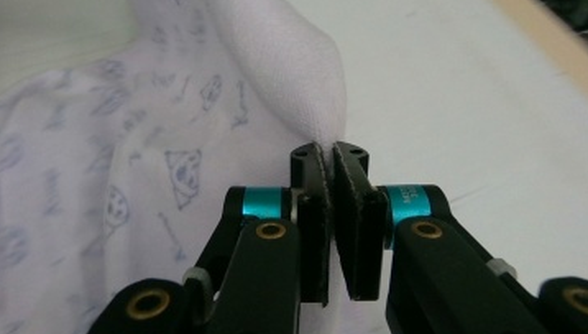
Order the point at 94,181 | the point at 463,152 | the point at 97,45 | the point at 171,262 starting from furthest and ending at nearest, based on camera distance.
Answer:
1. the point at 97,45
2. the point at 463,152
3. the point at 94,181
4. the point at 171,262

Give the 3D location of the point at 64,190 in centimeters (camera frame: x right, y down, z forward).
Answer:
(-15.3, 1.5, 23.5)

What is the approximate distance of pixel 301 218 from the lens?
8.3 centimetres

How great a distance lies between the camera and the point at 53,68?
300 mm

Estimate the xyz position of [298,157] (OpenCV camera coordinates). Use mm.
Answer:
(1, -3, 110)

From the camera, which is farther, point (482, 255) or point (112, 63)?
point (112, 63)

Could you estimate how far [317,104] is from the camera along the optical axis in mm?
135

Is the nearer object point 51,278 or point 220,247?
point 220,247

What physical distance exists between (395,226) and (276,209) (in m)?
0.027

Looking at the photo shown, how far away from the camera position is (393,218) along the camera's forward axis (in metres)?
0.082

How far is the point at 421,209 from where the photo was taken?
0.268 feet

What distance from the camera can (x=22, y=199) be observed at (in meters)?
0.227

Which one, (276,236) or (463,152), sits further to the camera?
(463,152)

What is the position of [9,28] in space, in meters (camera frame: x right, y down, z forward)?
(-0.264, -0.128, 0.321)

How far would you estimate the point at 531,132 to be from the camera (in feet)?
0.962

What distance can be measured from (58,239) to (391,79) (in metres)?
0.279

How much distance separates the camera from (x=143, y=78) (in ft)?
0.894

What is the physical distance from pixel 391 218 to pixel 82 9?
14.93 inches

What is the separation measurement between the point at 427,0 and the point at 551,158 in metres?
0.198

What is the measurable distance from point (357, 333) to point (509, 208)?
0.144 meters

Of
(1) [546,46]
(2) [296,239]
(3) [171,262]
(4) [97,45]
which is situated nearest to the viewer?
(2) [296,239]

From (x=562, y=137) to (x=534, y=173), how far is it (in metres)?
0.050

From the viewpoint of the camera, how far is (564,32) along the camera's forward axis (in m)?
0.373
